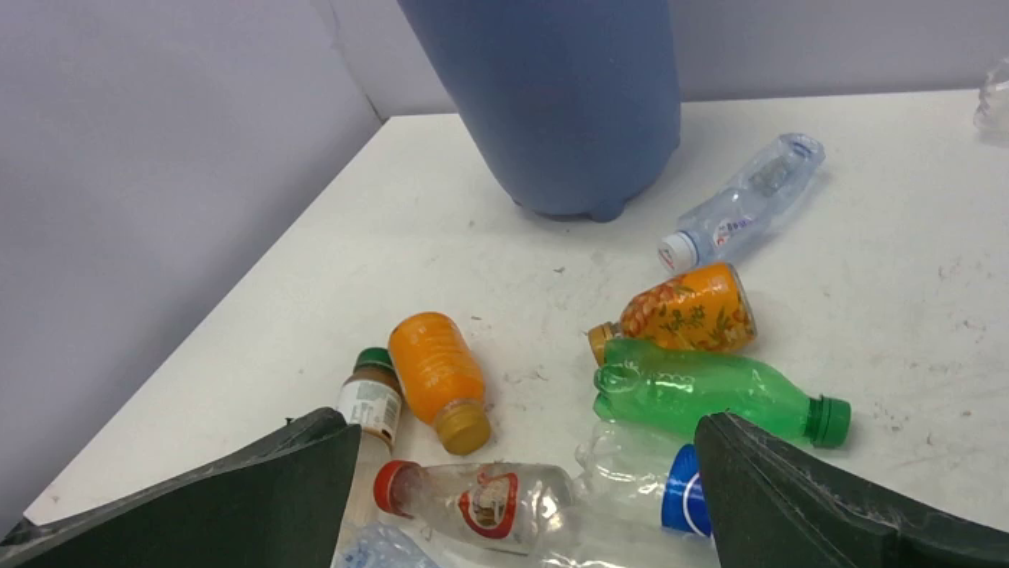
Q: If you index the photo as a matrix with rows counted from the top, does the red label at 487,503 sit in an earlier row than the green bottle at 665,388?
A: No.
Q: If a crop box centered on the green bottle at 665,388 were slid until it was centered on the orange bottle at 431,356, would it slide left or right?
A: Left.
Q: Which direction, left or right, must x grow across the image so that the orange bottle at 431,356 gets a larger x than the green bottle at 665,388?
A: Left.
